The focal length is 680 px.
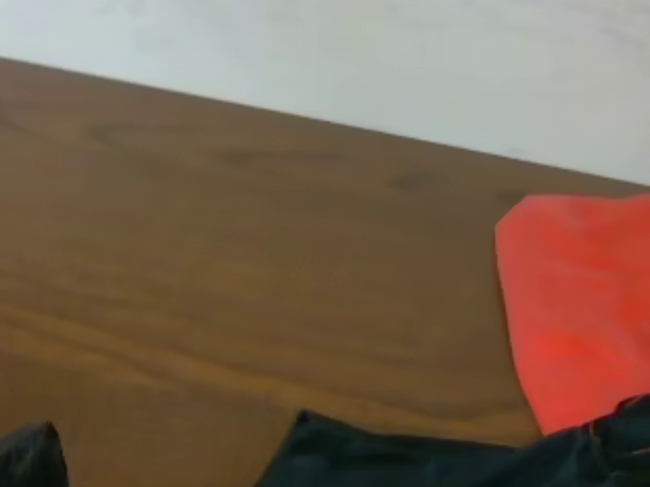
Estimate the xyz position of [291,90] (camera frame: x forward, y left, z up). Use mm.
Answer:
(599, 28, 134)

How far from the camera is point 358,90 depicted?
588 millimetres

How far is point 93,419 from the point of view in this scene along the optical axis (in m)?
0.306

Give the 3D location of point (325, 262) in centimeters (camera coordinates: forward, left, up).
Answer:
(42.6, -0.1, -1.2)

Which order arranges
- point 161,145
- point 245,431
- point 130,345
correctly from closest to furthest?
point 245,431 → point 130,345 → point 161,145

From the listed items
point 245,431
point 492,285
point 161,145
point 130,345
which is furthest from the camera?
point 161,145

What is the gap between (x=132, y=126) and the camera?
21.59 inches

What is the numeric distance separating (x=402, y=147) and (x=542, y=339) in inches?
9.87

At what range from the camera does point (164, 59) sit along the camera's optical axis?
60.5 cm

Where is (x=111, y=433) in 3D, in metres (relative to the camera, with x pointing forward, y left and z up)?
(0.300, 0.090, -0.081)

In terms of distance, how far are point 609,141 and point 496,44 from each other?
0.436 feet

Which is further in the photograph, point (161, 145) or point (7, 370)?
point (161, 145)

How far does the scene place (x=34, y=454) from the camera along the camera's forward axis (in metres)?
0.093

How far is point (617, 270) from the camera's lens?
45.5 cm

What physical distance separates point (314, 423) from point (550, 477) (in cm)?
10.7

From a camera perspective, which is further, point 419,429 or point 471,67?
point 471,67

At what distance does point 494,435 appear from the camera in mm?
322

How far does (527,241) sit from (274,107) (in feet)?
0.862

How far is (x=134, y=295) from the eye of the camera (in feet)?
1.238

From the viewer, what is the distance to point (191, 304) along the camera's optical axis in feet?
1.239

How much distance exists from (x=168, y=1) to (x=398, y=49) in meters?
0.197

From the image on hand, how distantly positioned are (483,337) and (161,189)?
23.8cm
